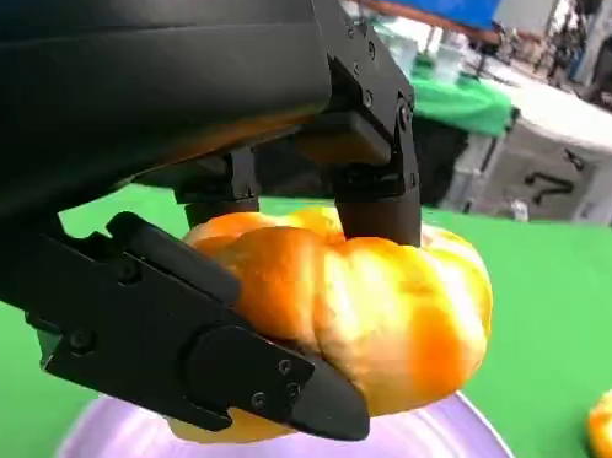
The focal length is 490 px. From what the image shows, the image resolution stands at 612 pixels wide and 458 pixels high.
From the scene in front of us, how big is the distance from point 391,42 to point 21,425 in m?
0.752

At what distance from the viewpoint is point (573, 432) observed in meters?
0.274

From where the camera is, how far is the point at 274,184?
31.93 inches

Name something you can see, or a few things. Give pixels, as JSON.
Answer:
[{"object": "bread", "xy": [359, 310]}]

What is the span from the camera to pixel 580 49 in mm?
4530

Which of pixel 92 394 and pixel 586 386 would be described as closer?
pixel 92 394

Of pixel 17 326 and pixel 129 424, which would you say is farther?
pixel 17 326

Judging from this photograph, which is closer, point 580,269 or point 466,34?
point 580,269

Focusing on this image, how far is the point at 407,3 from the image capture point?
0.859 m

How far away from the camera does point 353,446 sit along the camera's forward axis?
23.4cm

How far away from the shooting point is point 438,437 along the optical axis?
0.791 ft

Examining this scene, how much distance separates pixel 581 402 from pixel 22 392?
32.4cm

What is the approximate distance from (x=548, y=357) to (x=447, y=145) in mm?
581

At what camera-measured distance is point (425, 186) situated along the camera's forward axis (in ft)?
2.949

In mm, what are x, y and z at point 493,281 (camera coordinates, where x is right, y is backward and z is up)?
(169, -424, -48)

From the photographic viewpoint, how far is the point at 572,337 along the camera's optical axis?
1.205ft

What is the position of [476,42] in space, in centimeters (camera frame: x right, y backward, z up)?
(32.8, -91.9, 36.2)

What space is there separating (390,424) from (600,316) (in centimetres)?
27.1
